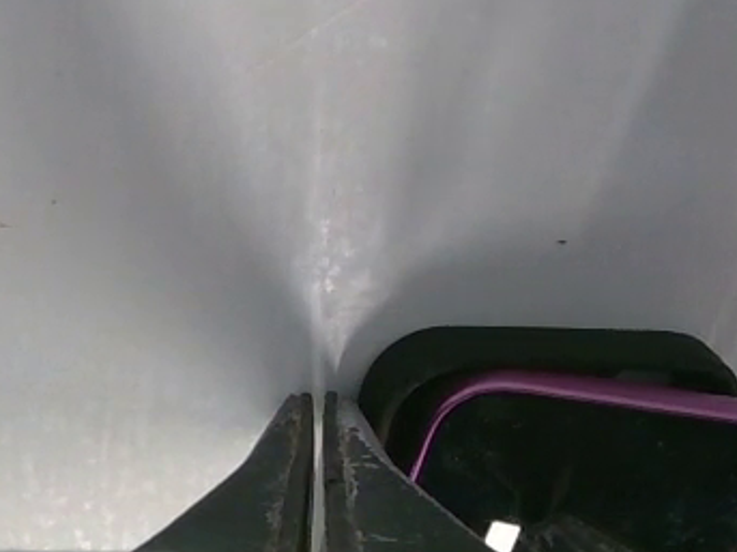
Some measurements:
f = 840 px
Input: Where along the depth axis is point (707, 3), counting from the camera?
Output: 0.134 m
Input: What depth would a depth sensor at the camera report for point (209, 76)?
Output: 0.116 m
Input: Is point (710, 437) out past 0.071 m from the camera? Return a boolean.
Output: true
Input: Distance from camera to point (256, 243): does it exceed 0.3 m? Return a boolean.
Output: false
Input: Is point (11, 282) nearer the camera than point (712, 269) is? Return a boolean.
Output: true
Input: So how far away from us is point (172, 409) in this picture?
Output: 0.141 m
